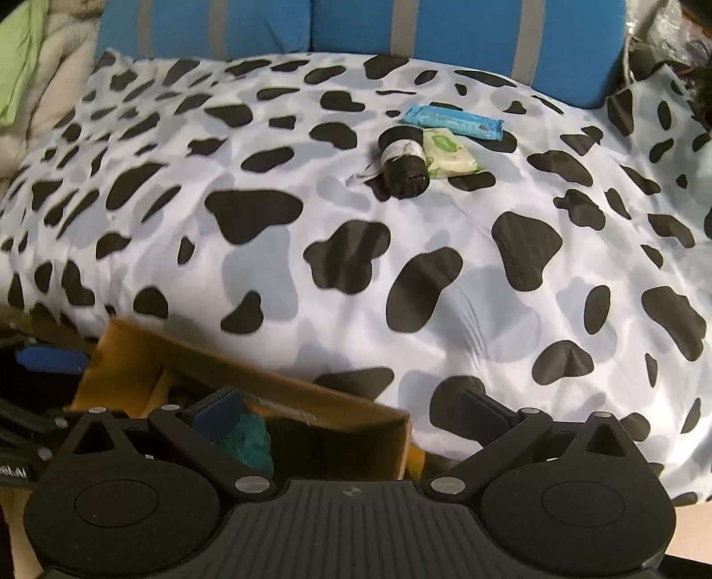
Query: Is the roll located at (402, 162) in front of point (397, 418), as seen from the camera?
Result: no
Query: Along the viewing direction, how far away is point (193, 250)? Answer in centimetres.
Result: Point (193, 250) sits about 28.4 cm away.
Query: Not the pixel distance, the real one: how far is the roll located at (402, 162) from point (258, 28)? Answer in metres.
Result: Straight line: 0.516 m.
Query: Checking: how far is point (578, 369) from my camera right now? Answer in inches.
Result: About 8.5 in.
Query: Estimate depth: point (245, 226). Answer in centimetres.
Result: Estimated at 29.4 cm.
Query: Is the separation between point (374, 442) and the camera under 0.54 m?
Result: yes
